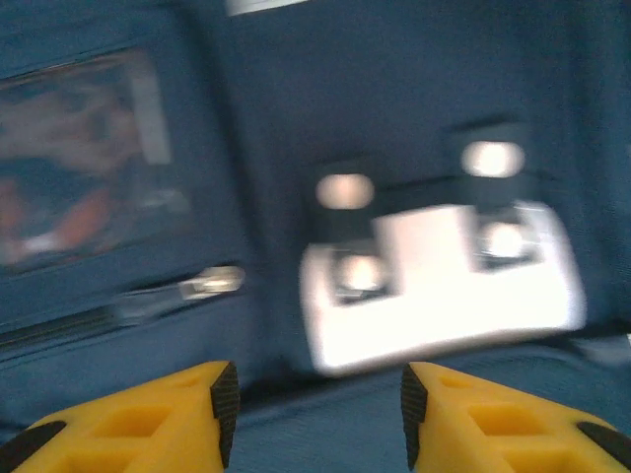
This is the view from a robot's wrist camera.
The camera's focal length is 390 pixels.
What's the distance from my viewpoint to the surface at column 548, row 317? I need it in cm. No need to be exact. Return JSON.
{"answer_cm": 16}
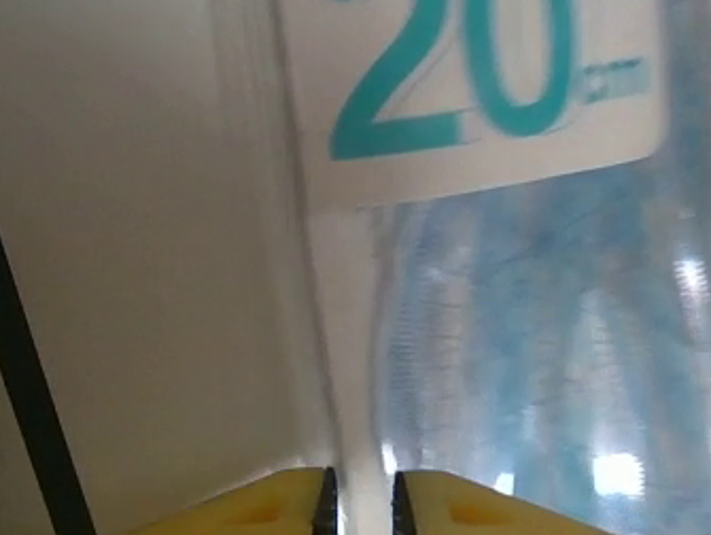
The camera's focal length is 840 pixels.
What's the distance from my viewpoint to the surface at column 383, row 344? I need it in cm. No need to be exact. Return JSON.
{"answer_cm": 11}
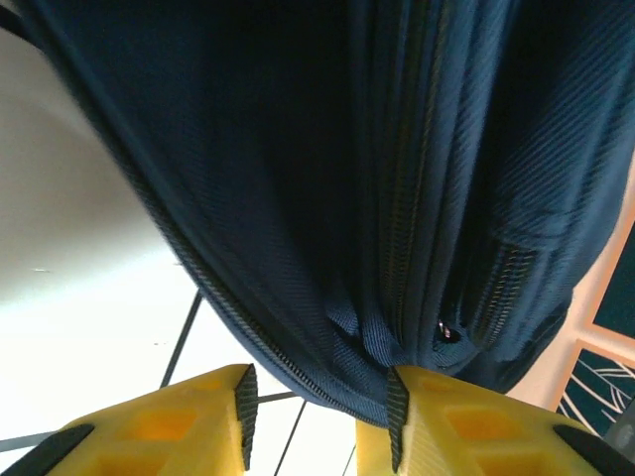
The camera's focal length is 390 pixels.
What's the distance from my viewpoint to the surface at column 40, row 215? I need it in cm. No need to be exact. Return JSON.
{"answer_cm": 9}
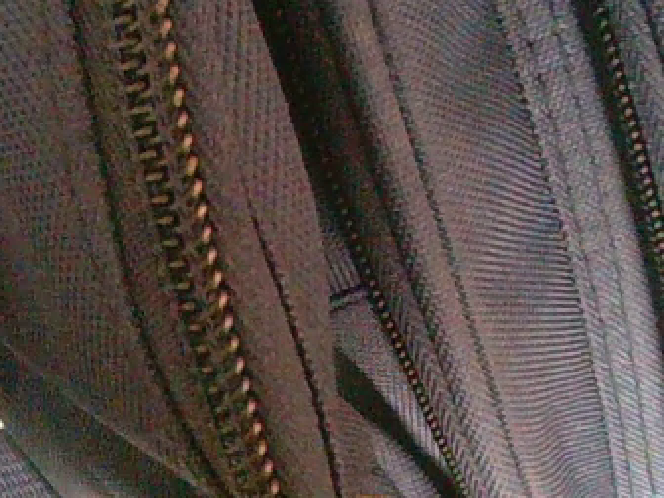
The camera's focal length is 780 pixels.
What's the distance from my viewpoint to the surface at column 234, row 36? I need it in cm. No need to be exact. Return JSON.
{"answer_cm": 7}
